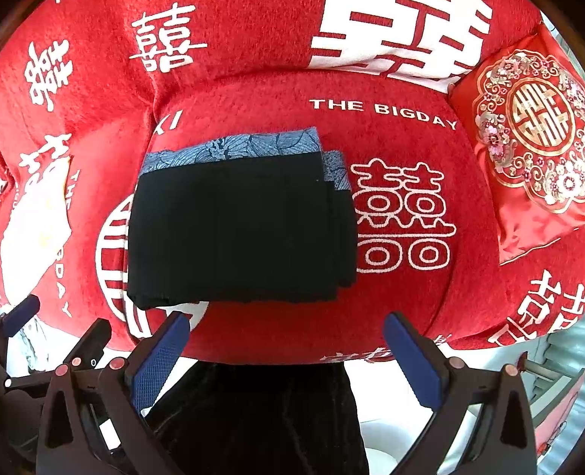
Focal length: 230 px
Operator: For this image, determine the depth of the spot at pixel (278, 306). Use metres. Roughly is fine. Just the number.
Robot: 0.30
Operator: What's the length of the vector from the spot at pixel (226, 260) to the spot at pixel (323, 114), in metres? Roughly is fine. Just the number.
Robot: 0.29
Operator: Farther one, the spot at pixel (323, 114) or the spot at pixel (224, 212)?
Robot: spot at pixel (323, 114)
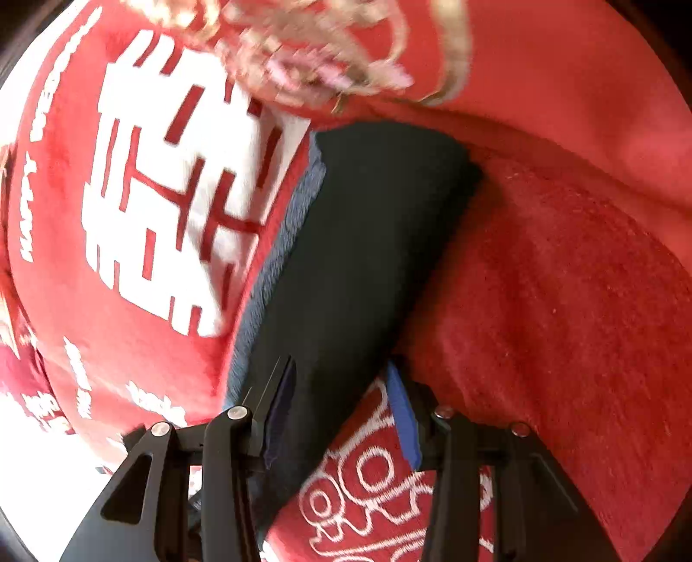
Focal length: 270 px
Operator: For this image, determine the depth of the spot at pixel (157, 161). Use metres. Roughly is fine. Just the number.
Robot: 0.21
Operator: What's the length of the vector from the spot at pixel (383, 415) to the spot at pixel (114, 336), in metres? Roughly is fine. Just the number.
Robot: 0.42
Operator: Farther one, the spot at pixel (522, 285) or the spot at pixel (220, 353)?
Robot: spot at pixel (220, 353)
